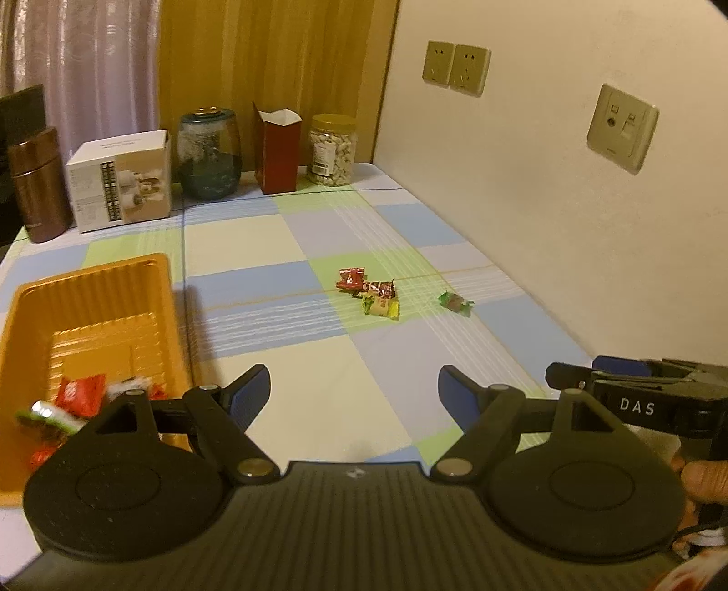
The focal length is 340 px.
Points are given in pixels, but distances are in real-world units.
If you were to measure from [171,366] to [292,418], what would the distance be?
11.8 cm

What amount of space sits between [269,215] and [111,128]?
47.04 inches

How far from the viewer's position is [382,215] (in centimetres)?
61.8

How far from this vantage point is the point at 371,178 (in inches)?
29.80

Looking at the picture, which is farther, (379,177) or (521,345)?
(379,177)

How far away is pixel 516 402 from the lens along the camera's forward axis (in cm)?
8.6

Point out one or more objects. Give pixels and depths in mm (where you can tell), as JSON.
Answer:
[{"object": "dark glass jar", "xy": [208, 155]}, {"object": "red carton", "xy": [278, 152], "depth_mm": 581}, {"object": "white box", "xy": [121, 180], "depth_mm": 448}, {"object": "orange tray", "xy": [105, 291], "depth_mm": 321}, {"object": "brown flask", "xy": [39, 184]}]

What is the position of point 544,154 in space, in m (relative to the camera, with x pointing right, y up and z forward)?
(0.273, 0.191, 0.407)

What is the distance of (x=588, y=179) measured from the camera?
0.351 meters

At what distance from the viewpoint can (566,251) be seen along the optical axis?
1.345ft

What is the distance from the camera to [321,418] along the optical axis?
293 millimetres

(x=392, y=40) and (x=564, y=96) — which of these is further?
(x=392, y=40)

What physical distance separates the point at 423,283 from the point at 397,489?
16.89 inches

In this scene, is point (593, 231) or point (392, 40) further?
point (392, 40)

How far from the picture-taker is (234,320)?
0.374 m

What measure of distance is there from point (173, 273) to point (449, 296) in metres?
0.377

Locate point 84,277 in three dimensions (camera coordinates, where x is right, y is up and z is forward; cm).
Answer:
(-31.1, 1.1, 30.1)

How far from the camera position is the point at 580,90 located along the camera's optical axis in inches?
12.48
